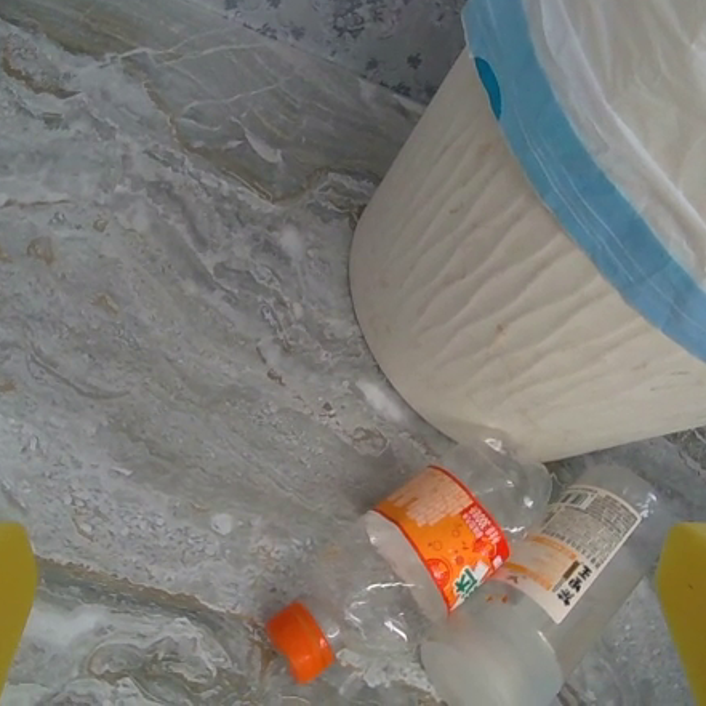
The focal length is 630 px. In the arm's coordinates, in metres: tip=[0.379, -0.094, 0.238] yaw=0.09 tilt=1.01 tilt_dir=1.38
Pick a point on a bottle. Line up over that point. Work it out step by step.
Bottle: pixel (394, 573)
Spot straight below the gripper: (142, 630)
Gap right in the picture ≈ 0.102 m
Gap up in the picture ≈ 0.024 m
Picture right, in the arm's axes = (cos(yaw), sin(yaw)) = (cos(0.09), sin(0.09)) = (0.996, 0.090)
Picture up, in the arm's axes = (-sin(yaw), cos(yaw)) = (-0.090, 0.996)
Move = gap right * picture right + gap up * picture up = 0.102 * (0.996, 0.090) + 0.024 * (-0.090, 0.996) = (0.099, 0.033) m
Target = tip + move = (0.379, -0.094) + (0.099, 0.033) = (0.478, -0.061) m
Distance to move = sqrt(0.099^2 + 0.033^2) = 0.104 m
Already lined up (within 0.02 m)? 0.104 >= 0.02, so no
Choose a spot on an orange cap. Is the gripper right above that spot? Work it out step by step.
Orange cap: pixel (298, 637)
Spot straight below the gripper: (142, 630)
Gap right in the picture ≈ 0.061 m
Gap up in the picture ≈ -0.002 m
Picture right, in the arm's axes = (cos(yaw), sin(yaw)) = (cos(0.09), sin(0.09)) = (0.996, 0.090)
Picture up, in the arm's axes = (-sin(yaw), cos(yaw)) = (-0.090, 0.996)
Move = gap right * picture right + gap up * picture up = 0.061 * (0.996, 0.090) + (-0.002) * (-0.090, 0.996) = (0.061, 0.003) m
Target = tip + move = (0.379, -0.094) + (0.061, 0.003) = (0.440, -0.091) m
Distance to move = sqrt(0.061^2 + 0.003^2) = 0.061 m
Lined up (within 0.02 m)? 0.061 >= 0.02, so no
